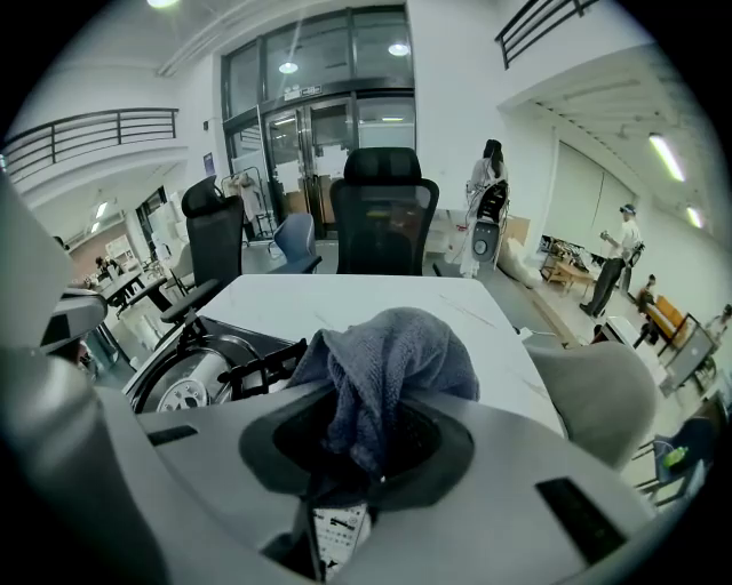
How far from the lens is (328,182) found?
259.0cm

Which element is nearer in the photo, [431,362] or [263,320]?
[431,362]

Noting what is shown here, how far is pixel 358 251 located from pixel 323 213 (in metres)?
2.507

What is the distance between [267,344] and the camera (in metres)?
0.160

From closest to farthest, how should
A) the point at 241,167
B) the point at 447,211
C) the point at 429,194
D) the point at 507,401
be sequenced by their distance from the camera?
the point at 507,401, the point at 429,194, the point at 447,211, the point at 241,167

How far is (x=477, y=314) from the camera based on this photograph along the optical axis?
0.991 feet

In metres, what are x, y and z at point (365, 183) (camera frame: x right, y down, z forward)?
(0.014, -0.536, 0.730)

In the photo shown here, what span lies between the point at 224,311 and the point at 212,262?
639 millimetres

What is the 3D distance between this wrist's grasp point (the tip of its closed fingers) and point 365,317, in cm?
21.1

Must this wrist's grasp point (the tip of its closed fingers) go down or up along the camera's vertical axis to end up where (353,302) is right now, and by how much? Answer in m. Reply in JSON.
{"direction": "up", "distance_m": 0.042}

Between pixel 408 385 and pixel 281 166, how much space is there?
366.8 cm

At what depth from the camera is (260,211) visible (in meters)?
2.918

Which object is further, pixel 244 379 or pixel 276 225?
pixel 276 225

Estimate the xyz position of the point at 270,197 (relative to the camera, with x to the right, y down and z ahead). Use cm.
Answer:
(-171.2, -186.4, 274.1)

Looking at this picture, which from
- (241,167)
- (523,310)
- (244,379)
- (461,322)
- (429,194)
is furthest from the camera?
(241,167)

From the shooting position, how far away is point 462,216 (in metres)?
2.047

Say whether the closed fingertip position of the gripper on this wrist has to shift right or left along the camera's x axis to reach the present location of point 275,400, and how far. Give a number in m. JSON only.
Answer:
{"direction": "left", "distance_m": 0.033}

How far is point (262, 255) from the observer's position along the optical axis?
9.696 ft

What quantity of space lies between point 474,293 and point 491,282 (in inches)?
83.02

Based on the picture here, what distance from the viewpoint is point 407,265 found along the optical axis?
863mm

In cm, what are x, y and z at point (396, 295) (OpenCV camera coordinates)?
(7.2, -0.3, 36.4)

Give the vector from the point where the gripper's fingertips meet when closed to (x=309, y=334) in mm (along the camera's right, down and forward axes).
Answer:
(-85, 12, 182)

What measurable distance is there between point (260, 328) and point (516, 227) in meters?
3.453

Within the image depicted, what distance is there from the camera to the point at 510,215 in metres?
2.053

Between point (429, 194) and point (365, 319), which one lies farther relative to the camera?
point (429, 194)

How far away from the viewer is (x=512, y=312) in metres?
1.465

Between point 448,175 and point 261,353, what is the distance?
114.79 inches
